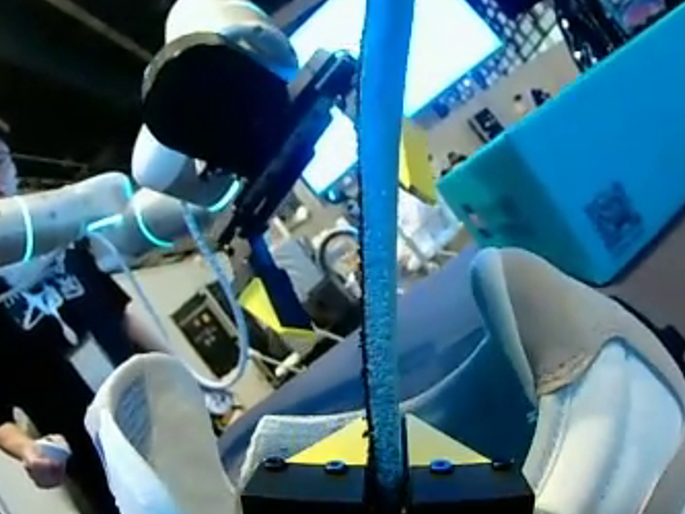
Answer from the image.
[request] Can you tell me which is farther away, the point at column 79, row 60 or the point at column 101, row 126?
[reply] The point at column 101, row 126.
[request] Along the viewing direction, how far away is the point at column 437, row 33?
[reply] 151 cm.
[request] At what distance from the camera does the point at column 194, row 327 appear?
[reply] 505 cm.
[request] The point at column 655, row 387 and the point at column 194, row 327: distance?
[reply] 538 cm.
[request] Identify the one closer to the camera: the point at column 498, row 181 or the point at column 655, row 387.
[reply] The point at column 655, row 387.
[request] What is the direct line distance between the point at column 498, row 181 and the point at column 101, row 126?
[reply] 646 cm.
